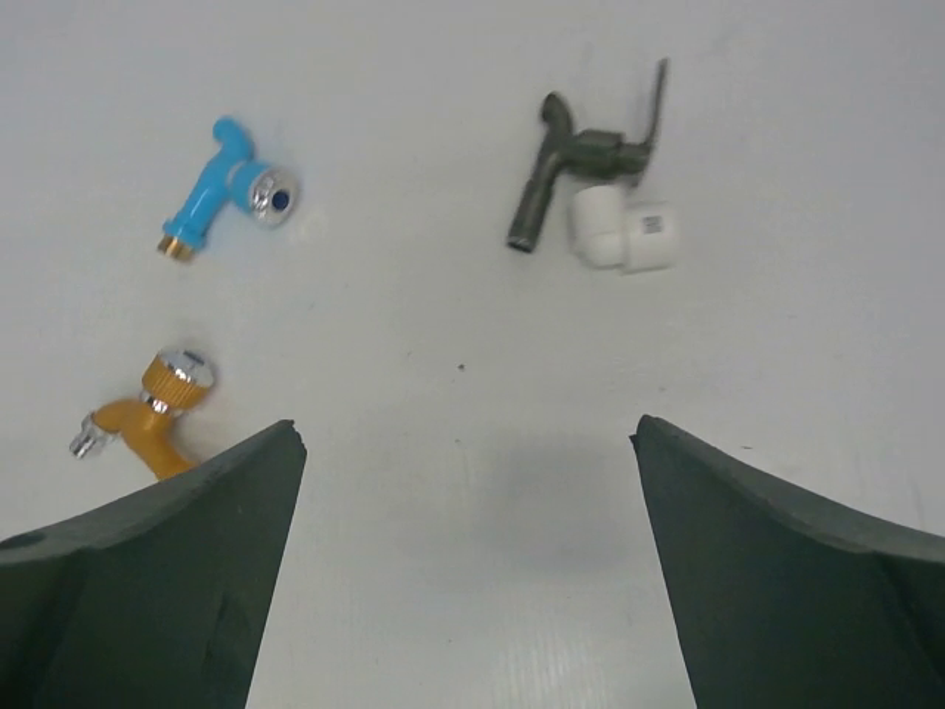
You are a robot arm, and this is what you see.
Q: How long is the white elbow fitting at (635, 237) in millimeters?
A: It's about 61 millimeters long.
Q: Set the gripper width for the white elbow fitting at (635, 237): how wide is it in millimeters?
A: roughly 42 millimeters
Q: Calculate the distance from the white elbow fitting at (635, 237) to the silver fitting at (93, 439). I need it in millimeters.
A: Best guess: 384 millimeters.
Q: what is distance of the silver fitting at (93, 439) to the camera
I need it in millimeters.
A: Around 396 millimeters.
